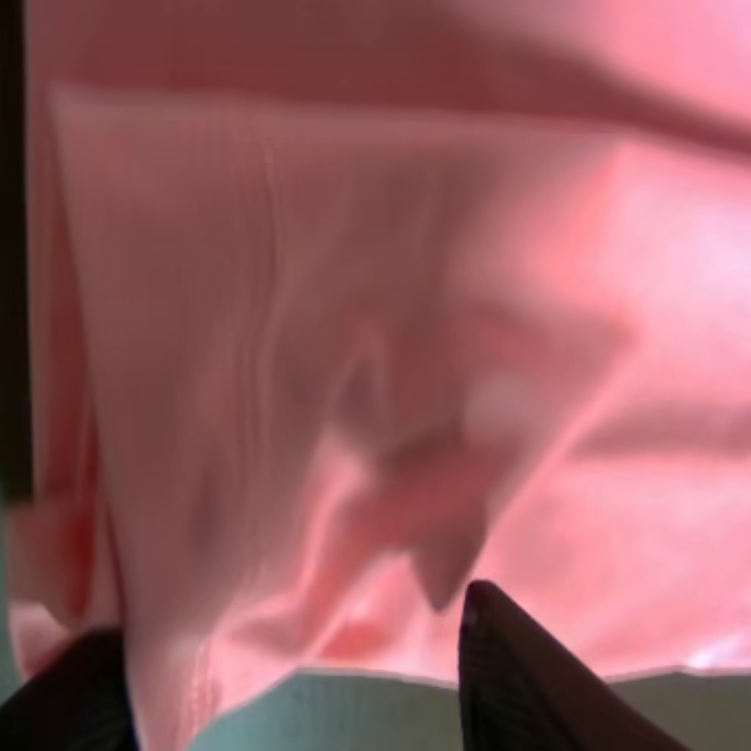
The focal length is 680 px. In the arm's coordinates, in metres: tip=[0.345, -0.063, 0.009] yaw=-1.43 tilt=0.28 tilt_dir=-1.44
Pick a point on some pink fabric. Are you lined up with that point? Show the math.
Pink fabric: at (499, 261)
Spot straight below the gripper: (276, 558)
Error right in the image ≈ 0.034 m
Error up in the image ≈ 0.045 m
Image right, in the arm's axes = (cos(yaw), sin(yaw)) = (cos(-1.43), sin(-1.43)) = (0.140, -0.990)
Image up, in the arm's axes = (-sin(yaw), cos(yaw)) = (0.990, 0.140)
Move = error right × image right + error up × image up = 0.034 × (0.140, -0.990) + 0.045 × (0.990, 0.140) = (0.049, -0.027) m
Target = tip + move = (0.345, -0.063) + (0.049, -0.027) = (0.394, -0.090) m
Distance to move = √(0.049² + (-0.027)²) = 0.056 m
Lined up (within 0.02 m)? 0.056 ≥ 0.02, so no
